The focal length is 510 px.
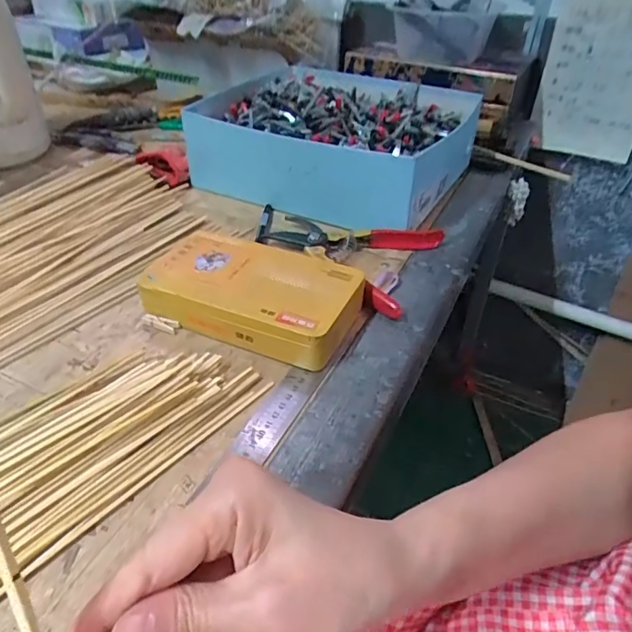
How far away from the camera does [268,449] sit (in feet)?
1.167

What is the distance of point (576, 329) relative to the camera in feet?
3.768

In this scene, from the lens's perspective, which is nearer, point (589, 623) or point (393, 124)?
point (589, 623)

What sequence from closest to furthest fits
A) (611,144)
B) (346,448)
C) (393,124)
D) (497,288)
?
(346,448)
(393,124)
(611,144)
(497,288)

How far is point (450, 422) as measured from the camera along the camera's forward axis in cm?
121.3

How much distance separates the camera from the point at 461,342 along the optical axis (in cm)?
120.7

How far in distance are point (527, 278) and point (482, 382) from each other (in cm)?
29.4

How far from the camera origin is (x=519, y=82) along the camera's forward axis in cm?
85.1

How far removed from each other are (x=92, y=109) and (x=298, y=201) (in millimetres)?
553

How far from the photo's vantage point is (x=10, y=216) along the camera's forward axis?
544 mm

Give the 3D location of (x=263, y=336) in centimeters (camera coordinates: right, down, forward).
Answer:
(-4.3, 1.7, 41.2)

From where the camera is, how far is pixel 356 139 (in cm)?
59.9

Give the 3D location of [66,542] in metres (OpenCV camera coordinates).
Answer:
(-0.148, 0.135, 0.302)

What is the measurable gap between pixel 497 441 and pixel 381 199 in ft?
2.790

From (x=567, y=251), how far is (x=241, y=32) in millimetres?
781

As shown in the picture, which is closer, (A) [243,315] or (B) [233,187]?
(A) [243,315]

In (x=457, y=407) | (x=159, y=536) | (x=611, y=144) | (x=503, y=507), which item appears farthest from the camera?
(x=457, y=407)

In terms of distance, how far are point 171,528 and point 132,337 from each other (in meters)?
0.283

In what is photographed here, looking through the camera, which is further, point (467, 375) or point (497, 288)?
point (467, 375)

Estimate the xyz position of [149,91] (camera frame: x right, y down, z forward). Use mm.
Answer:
(-324, -439, 990)

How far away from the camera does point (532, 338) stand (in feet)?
3.878

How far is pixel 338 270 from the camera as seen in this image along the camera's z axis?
18.10 inches

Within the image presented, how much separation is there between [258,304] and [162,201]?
275mm
